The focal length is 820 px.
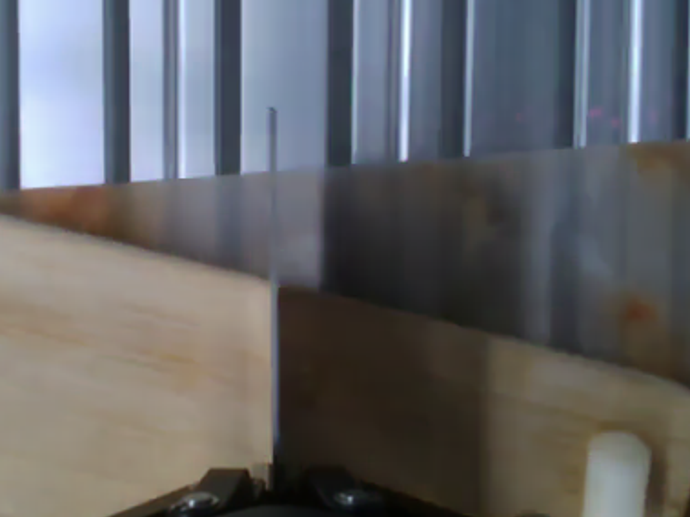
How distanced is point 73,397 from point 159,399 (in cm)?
2.9

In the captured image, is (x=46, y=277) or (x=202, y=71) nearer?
(x=46, y=277)

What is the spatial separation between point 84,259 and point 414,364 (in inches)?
4.57

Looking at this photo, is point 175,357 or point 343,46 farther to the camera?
point 343,46

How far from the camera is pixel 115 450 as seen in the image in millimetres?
274

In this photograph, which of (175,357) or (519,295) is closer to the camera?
(175,357)

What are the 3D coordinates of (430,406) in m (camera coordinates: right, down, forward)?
(0.029, 0.050, 0.278)

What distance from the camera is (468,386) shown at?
0.28m

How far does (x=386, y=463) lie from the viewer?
0.28 metres

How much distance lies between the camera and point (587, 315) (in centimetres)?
29.4

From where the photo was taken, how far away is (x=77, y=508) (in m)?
0.27

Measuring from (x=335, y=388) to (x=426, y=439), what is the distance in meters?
0.04

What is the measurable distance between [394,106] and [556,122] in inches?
2.23

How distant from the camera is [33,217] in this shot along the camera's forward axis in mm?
279

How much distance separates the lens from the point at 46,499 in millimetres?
275

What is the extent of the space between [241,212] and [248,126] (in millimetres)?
34

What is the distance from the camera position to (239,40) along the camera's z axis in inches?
11.52

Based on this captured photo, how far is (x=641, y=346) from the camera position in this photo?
0.29m

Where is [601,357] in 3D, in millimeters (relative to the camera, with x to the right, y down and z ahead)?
(89, 34, 293)

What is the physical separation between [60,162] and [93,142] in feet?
0.05

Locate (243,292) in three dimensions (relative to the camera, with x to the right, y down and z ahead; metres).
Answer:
(-0.034, 0.011, 0.270)
